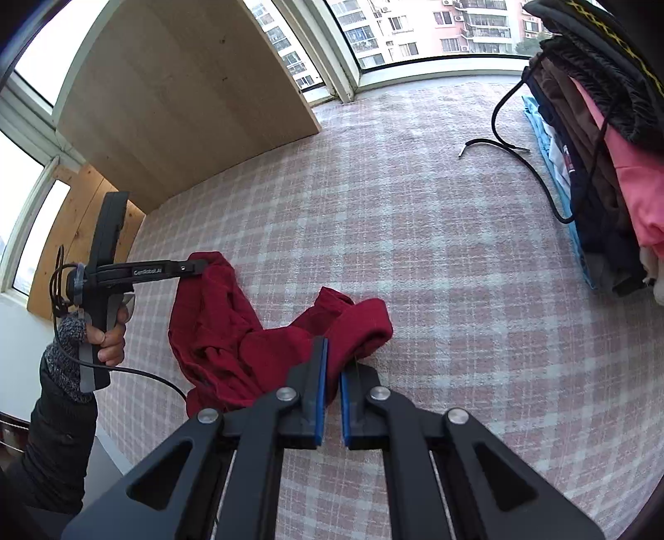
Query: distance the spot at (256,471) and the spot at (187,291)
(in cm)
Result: 26.8 centimetres
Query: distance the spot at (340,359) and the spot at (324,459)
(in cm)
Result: 14.7 centimetres
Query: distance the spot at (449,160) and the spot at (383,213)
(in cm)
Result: 10.0 centimetres
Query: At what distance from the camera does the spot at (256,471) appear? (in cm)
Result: 4.5 centimetres
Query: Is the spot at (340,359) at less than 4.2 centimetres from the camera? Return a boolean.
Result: false
